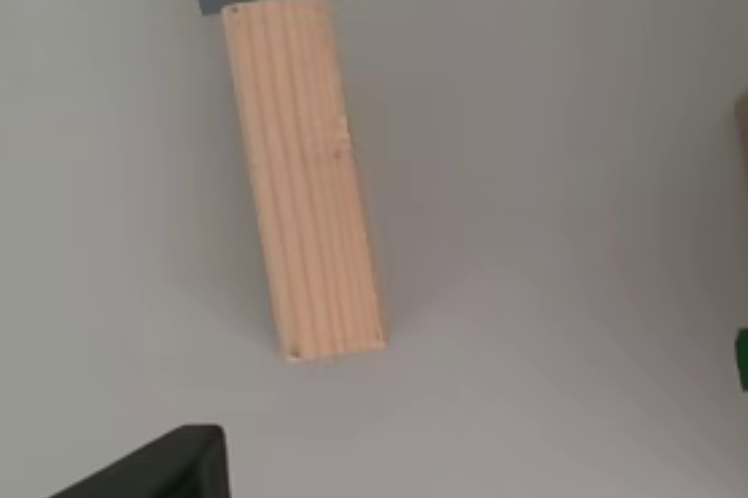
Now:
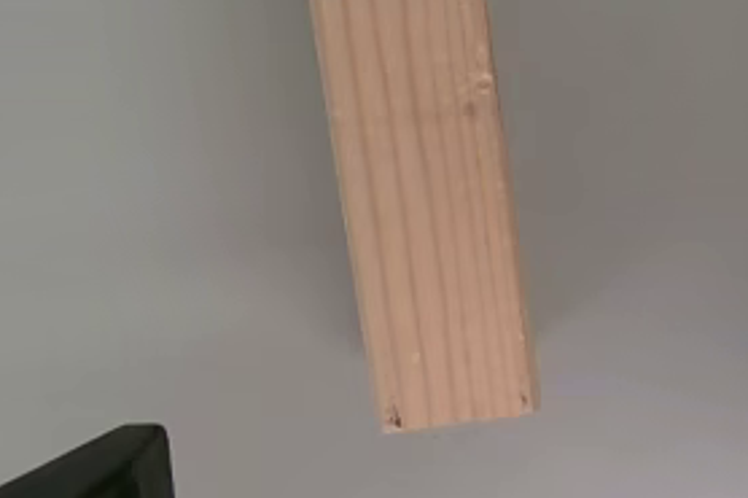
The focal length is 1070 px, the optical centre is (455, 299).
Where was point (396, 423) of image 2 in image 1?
[295, 355]
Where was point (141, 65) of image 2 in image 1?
[118, 157]
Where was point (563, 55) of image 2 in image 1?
[402, 144]
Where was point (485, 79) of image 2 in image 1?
[345, 137]
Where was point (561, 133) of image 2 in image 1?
[403, 194]
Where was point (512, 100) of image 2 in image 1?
[370, 174]
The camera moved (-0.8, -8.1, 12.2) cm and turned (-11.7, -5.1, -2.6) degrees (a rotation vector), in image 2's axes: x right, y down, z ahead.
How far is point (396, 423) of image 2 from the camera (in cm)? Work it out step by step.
In image 1: (295, 355)
Lens distortion: small
Corrected for the turn = (295, 355) rotated by (11.7, 5.1, 2.6) degrees = (393, 130)
Shift in y = 130 − 423 = -293 px
Pixels from centre = 130 − 299 = -169 px
Depth = (focal length × move down − pixels from centre × move ahead) ÷ shift = (1070 × (-8.1) − (-169) × 12.2) ÷ (-293) = (-8667 − (-2061.8)) ÷ (-293) = -6605.2 ÷ (-293) = 22.5 cm
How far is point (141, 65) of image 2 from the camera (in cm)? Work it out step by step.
In image 1: (118, 157)
Lens distortion: small
Corrected for the turn = (118, 157) rotated by (11.7, 5.1, 2.6) degrees = (218, -82)
Shift in y = -82 − 65 = -147 px
Pixels from centre = -82 − 299 = -381 px
Depth = (focal length × move down − pixels from centre × move ahead) ÷ shift = (1070 × (-8.1) − (-381) × 12.2) ÷ (-147) = (-8667 − (-4648.2)) ÷ (-147) = -4018.8 ÷ (-147) = 27.3 cm
